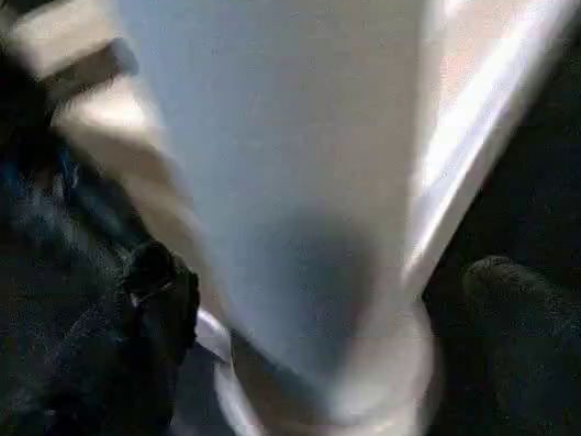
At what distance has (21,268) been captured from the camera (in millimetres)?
210

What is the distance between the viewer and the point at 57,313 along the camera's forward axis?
0.188 meters

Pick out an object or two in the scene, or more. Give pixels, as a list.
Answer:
- leg [299,166]

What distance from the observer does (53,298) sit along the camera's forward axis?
19.5 centimetres

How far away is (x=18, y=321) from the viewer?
0.619ft
